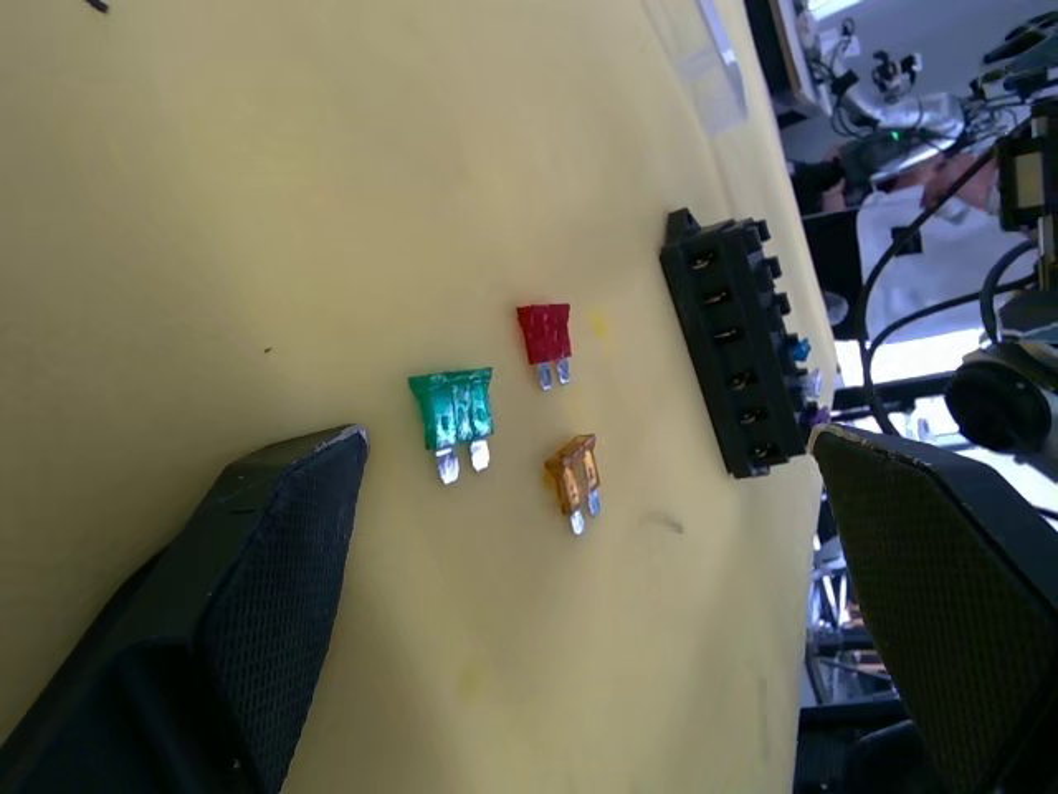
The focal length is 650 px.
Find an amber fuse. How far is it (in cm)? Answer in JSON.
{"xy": [571, 473], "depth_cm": 14.2}
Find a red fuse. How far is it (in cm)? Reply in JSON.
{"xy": [543, 331], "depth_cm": 14.7}
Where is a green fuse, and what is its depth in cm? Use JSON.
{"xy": [452, 411], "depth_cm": 11.5}
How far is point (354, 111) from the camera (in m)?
0.11
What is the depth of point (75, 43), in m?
0.07
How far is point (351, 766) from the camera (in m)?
0.08
